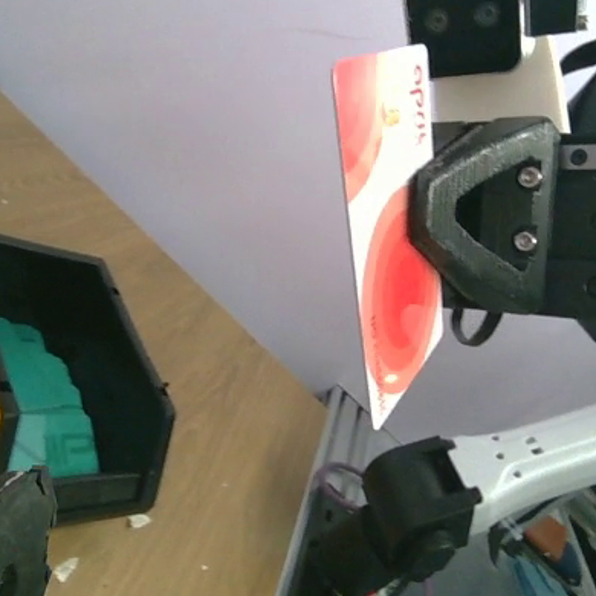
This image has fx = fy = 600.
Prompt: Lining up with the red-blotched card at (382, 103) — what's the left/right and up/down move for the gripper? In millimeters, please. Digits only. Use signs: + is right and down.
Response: 12, -52

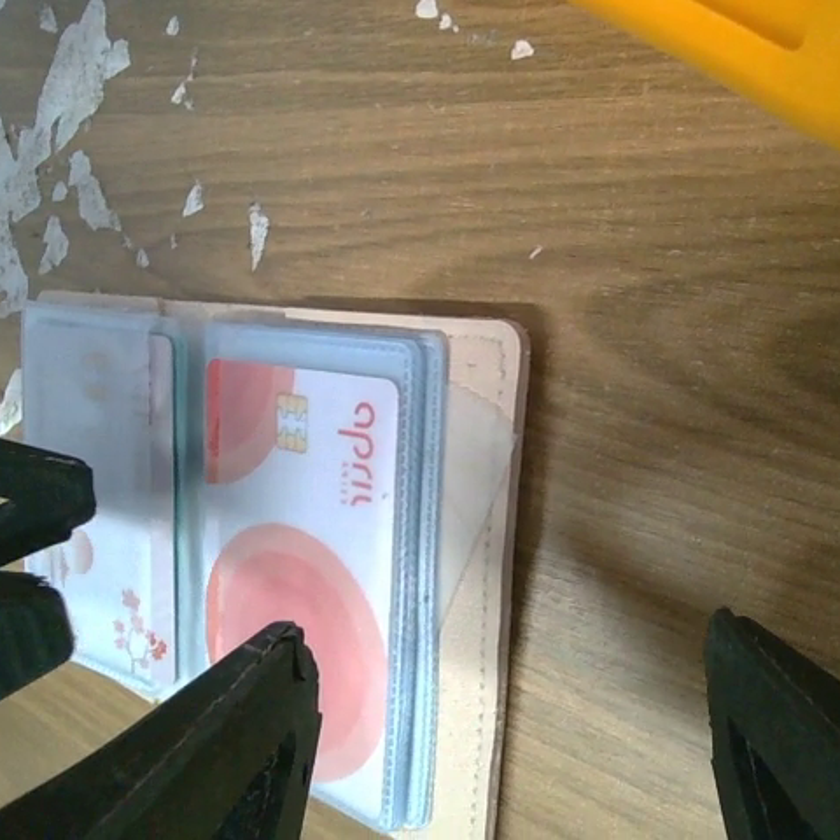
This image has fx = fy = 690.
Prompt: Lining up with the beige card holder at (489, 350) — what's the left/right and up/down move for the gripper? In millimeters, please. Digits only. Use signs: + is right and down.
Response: -4, -31

